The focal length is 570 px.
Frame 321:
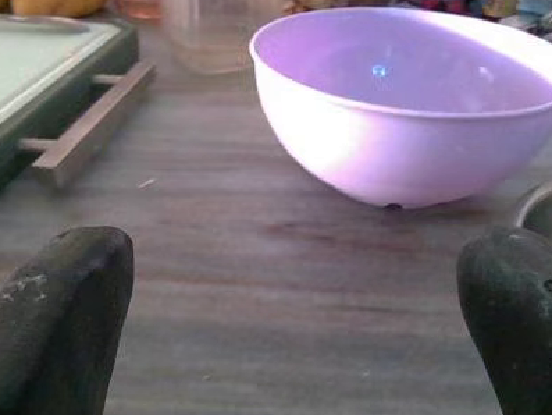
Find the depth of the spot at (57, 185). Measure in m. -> 0.247 m
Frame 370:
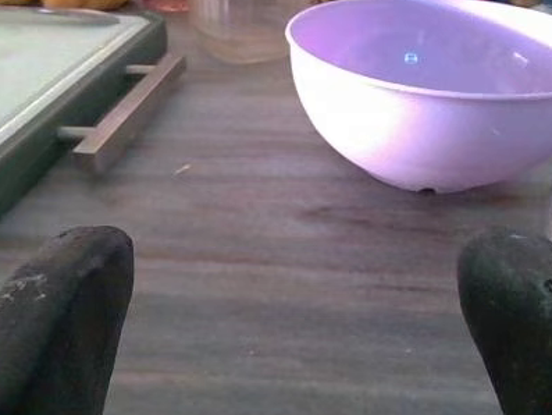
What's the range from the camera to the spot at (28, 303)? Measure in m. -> 0.067 m
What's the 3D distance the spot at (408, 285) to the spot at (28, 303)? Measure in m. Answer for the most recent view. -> 0.157 m
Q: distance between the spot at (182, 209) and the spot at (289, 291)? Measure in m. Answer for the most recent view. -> 0.067 m
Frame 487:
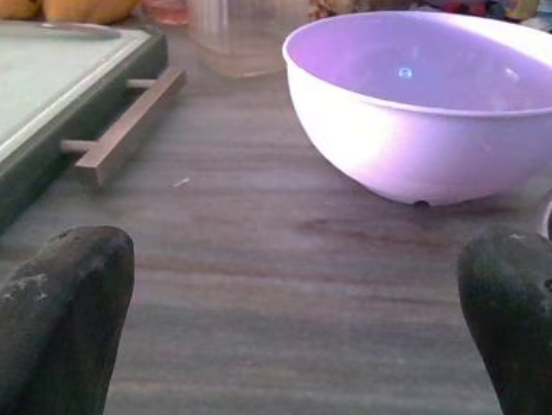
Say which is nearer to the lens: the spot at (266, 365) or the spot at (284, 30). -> The spot at (266, 365)
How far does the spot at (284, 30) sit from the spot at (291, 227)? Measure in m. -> 0.199 m
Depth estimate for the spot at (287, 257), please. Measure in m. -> 0.227 m
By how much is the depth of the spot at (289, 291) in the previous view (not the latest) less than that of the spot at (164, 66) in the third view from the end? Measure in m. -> 0.192 m
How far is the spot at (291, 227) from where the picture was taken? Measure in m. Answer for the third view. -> 0.243 m
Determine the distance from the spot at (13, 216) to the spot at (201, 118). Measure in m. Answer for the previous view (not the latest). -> 0.119 m
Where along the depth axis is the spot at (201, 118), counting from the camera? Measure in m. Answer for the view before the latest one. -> 0.315 m
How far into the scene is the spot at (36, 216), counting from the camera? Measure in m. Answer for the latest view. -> 0.249 m
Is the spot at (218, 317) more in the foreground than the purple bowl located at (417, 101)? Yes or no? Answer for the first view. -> Yes
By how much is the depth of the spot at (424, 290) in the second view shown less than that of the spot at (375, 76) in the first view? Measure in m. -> 0.094 m
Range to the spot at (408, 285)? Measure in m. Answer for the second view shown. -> 0.202 m
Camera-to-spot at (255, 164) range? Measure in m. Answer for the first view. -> 0.279 m
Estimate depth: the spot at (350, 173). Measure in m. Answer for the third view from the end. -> 0.219 m
